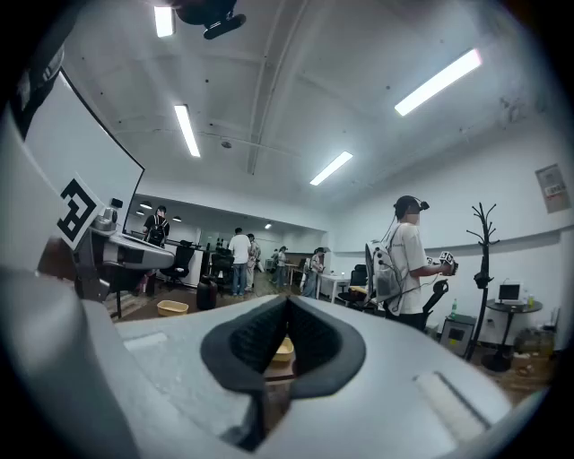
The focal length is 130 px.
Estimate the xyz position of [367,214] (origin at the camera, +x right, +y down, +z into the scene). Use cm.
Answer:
(193.3, -39.2, 302.5)

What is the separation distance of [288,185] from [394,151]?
2916 millimetres

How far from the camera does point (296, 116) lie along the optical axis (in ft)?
6.28

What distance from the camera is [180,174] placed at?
9.879 feet

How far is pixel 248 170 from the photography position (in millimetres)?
3582

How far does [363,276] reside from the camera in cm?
283.3

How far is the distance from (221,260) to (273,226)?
12.144 ft

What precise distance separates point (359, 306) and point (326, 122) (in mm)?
3819

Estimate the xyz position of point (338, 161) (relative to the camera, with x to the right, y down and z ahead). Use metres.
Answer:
(0.852, -1.173, 2.073)

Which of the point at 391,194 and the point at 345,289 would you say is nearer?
the point at 391,194

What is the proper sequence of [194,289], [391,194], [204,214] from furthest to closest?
1. [204,214]
2. [194,289]
3. [391,194]

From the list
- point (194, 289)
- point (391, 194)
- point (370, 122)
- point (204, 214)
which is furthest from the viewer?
point (204, 214)

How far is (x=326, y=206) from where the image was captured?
4.41 metres

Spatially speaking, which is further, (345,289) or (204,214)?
(204,214)

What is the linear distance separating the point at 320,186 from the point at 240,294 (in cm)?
380.6

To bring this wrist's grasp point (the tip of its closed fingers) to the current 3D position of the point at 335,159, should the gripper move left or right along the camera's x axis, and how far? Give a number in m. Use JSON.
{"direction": "right", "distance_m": 0.797}

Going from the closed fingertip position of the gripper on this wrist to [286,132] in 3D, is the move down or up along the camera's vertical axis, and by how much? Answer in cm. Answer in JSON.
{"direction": "up", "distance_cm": 195.7}

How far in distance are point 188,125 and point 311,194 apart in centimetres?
365.4

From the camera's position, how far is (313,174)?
135.88 inches

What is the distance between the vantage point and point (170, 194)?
2.90 meters

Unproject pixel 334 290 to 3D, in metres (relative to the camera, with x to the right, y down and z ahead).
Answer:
(1.124, 1.436, 3.014)

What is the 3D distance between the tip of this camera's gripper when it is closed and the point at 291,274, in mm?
5678

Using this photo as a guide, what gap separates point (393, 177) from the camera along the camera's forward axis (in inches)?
94.14

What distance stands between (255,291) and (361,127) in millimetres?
4661

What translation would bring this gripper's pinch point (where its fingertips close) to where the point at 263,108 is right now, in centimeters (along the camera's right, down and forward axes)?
(-41.7, -210.4, 168.8)

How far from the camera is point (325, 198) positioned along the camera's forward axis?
444.1 centimetres
